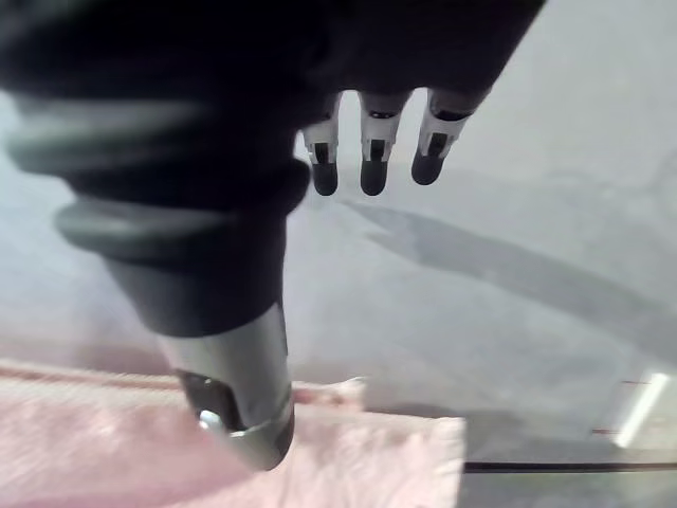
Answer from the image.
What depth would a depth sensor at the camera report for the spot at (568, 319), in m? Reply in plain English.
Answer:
0.247 metres from the camera.
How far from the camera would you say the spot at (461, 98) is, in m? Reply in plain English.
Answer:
The spot at (461, 98) sits about 0.082 metres away.
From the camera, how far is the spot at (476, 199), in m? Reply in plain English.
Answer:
0.203 metres from the camera.
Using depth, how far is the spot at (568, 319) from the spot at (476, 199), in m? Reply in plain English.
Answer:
~0.132 metres
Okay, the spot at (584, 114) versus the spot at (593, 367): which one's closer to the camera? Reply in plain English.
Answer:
Pretty sure it's the spot at (584, 114).
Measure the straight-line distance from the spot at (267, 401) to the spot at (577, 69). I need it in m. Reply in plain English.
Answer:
Best guess: 0.261 metres.
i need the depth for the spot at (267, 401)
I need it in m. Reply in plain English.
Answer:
About 0.071 metres from the camera.
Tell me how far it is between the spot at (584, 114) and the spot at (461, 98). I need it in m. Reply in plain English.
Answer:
I get 0.191 metres.
